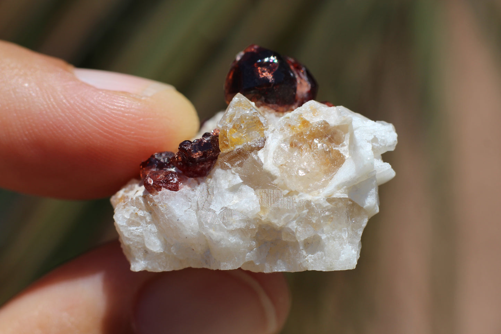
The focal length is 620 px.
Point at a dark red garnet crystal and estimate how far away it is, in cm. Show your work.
Position in the image: (269, 79)
Edge pixels: (229, 70), (316, 90)
Size in pixels = sqrt((316 - 229)^2 + (90 - 70)^2) = 89 px
Physical size: about 1.0 cm
Distance from the camera = focal length * physical size / size in pixels = 620 * 1.0 / 89 = 7.0 cm
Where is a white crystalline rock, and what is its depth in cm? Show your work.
Position in the image: (266, 196)
Edge pixels: (121, 242), (396, 142)
Size in pixels = sqrt((396 - 121)^2 + (242 - 142)^2) = 293 px
Physical size: about 3.0 cm
Distance from the camera = focal length * physical size / size in pixels = 620 * 3.0 / 293 = 6.3 cm
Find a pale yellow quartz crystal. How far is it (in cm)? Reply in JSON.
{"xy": [241, 126], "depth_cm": 6.5}
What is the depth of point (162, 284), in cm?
8.4
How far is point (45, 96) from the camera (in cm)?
8.2
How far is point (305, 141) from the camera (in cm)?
6.4
